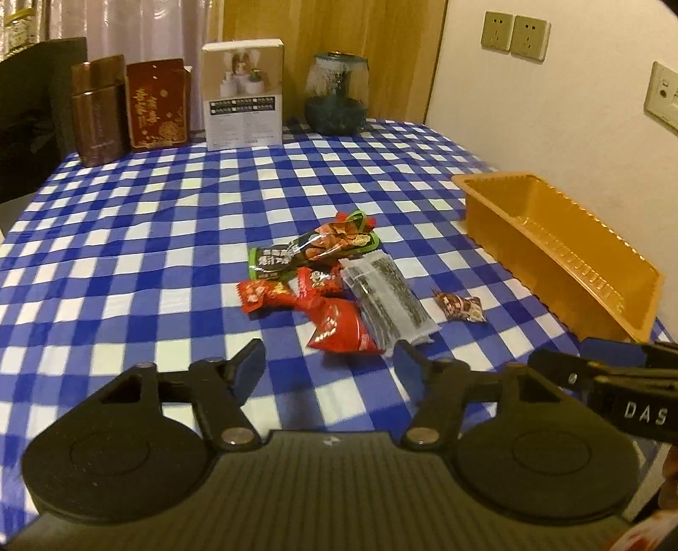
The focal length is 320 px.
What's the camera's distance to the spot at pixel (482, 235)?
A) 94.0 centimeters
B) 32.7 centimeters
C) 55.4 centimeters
B)

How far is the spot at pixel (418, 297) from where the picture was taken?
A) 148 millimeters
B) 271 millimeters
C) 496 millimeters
B)

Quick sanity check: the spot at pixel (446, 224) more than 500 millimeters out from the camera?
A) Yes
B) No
B)

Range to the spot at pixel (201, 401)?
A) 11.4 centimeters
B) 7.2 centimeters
B)

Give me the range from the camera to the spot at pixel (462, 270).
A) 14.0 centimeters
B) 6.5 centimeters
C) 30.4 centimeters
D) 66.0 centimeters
C)

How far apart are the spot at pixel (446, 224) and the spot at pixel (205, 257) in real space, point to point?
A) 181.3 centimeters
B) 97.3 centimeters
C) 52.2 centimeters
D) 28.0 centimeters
D)

